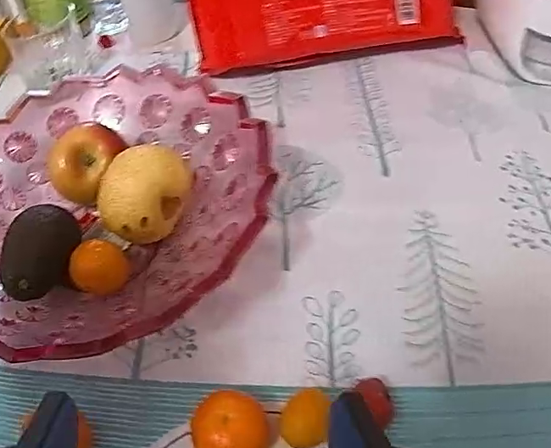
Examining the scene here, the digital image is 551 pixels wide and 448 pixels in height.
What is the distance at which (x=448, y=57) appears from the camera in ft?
1.781

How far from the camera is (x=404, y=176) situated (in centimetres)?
42.9

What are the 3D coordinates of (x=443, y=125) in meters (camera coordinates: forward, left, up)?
(0.470, -0.161, 0.095)

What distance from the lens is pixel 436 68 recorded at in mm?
529

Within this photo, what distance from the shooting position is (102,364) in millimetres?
328

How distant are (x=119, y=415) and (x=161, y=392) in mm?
32

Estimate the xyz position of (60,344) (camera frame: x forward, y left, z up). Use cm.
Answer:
(26.5, 11.9, -6.6)

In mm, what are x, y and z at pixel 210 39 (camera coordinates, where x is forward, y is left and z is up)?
(491, 60, 184)

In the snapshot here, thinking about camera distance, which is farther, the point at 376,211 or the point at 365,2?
the point at 365,2

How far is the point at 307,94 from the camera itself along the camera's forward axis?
1.644ft

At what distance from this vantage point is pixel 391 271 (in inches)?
14.58

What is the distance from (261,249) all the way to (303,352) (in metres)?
0.089

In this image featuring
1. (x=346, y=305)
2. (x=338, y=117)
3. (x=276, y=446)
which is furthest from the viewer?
(x=338, y=117)

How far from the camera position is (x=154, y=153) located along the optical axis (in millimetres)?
354

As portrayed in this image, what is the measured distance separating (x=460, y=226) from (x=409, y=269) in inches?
2.47

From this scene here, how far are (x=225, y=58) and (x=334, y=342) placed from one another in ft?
1.001

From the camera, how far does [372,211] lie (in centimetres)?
40.5

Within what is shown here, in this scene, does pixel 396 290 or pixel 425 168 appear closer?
pixel 396 290

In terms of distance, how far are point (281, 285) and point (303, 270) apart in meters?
0.021

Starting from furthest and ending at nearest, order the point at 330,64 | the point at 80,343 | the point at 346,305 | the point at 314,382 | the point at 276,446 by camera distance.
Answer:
the point at 330,64 > the point at 346,305 > the point at 314,382 > the point at 276,446 > the point at 80,343

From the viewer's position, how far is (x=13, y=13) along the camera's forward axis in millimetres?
582

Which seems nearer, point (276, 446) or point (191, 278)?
point (276, 446)

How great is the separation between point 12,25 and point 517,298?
1.801 ft
